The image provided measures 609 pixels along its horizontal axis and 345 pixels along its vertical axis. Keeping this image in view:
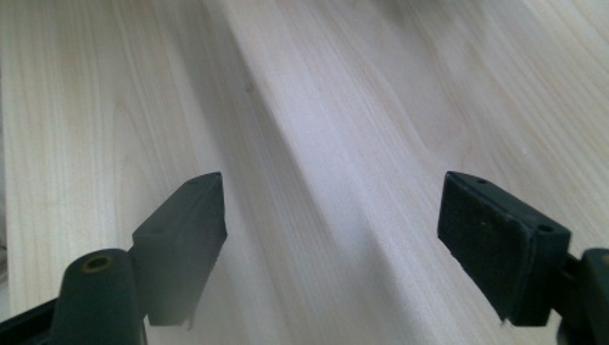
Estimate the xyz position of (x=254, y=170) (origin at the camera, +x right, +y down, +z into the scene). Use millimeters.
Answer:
(-27, -1, 174)

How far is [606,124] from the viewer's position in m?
0.17

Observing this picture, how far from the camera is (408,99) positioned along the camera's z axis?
0.18 m

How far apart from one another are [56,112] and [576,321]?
255 mm

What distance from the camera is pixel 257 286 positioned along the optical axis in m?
0.15

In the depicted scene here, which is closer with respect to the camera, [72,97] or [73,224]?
[73,224]

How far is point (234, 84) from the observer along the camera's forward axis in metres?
0.20

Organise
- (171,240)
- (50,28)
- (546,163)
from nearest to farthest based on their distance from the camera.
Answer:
(171,240) < (546,163) < (50,28)

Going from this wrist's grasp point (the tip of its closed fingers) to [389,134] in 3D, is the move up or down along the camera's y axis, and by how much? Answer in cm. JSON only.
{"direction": "up", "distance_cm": 2.8}

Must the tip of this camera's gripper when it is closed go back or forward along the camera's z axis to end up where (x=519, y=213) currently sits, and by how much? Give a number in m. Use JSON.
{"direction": "back", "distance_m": 0.042}

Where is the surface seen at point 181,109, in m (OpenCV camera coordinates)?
(-0.074, -0.038, 0.190)

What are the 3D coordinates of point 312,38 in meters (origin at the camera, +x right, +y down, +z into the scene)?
(0.006, -0.088, 0.204)

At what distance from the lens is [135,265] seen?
2.61 inches

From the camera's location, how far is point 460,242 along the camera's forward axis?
0.294 ft

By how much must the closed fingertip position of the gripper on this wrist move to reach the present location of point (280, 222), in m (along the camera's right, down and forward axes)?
(-0.021, 0.020, 0.052)

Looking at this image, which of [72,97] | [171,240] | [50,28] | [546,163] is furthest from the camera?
[50,28]

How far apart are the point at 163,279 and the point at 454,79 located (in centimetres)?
18.8

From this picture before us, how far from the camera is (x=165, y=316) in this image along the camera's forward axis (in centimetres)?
7.0

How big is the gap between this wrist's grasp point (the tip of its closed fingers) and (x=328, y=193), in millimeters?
56

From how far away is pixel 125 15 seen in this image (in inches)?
8.66

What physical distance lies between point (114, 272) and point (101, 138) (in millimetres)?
156

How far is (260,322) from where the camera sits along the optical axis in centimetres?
14.8

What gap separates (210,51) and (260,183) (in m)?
0.10

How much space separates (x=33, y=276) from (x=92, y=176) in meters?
0.06

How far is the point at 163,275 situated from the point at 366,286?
110mm

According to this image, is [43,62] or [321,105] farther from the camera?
[43,62]

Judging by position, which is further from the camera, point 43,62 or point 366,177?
point 43,62
